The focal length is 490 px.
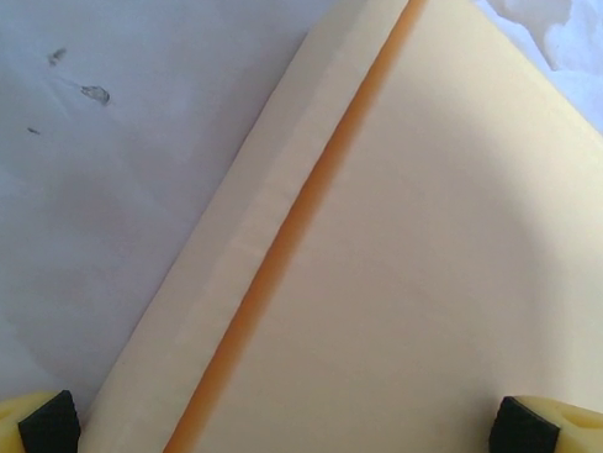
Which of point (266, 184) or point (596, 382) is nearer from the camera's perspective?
point (266, 184)

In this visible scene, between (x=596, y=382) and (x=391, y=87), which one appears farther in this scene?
(x=596, y=382)

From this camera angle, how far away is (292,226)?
77 millimetres

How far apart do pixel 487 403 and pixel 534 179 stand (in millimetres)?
43

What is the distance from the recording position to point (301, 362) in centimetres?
7.6

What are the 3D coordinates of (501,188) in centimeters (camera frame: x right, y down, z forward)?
(3.7, -0.7, 9.1)

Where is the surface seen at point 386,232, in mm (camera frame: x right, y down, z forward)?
(14, 1, 83)

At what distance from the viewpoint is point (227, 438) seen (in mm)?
71

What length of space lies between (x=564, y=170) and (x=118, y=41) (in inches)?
3.67

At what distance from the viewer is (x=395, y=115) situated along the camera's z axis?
83 mm

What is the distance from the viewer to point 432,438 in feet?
0.283

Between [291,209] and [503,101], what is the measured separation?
47 millimetres

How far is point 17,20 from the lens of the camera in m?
0.090

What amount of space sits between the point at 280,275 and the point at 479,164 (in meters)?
0.042

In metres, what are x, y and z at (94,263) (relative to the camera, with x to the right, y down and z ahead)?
(-0.042, 0.007, 0.096)

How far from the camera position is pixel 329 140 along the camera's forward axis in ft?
0.263

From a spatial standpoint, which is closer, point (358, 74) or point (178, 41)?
point (358, 74)

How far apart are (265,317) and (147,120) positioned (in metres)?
0.052

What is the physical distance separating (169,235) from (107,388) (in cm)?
3.3

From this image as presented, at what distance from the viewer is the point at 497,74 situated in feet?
0.303

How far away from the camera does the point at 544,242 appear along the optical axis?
9.5 cm
